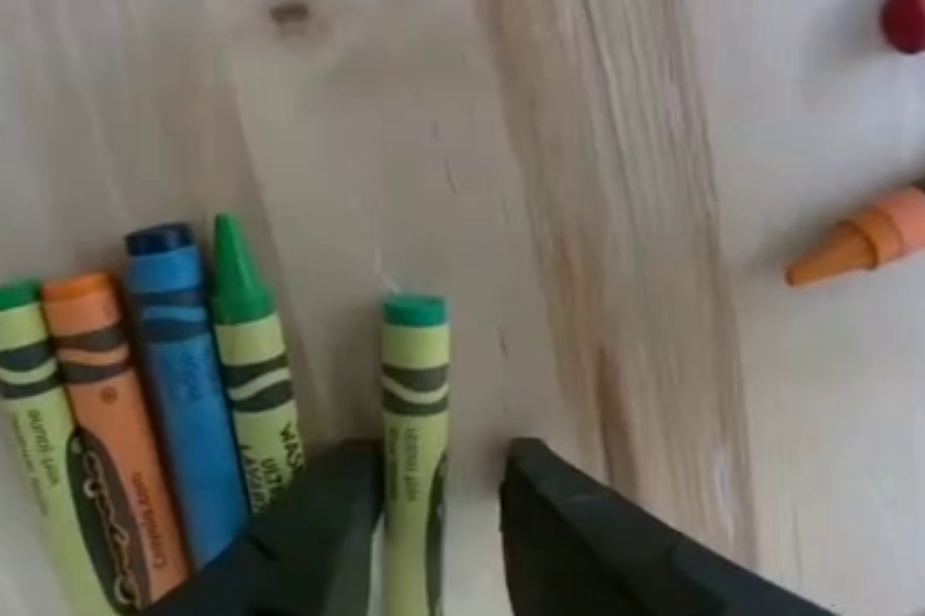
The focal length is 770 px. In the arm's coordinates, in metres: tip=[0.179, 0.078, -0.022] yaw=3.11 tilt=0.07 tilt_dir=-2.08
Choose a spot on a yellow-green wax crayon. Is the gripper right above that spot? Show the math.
Yellow-green wax crayon: pixel (413, 436)
Going straight down, the gripper lands at: (450, 481)
Offset right in the image ~ -0.006 m
Offset up in the image ~ 0.011 m
Image right, in the arm's axes = (cos(yaw), sin(yaw)) = (cos(3.11), sin(3.11)) = (-1.000, 0.032)
Image up, in the arm's axes = (-sin(yaw), cos(yaw)) = (-0.032, -1.000)
Move = offset right * image right + offset up * image up = -0.006 * (-1.000, 0.032) + 0.011 * (-0.032, -1.000) = (0.006, -0.011) m
Goal = tip + move = (0.179, 0.078) + (0.006, -0.011) = (0.185, 0.067) m
Distance to move = sqrt(0.006**2 + (-0.011)**2) = 0.013 m
Lined up (within 0.02 m)? 0.013 < 0.02, so yes
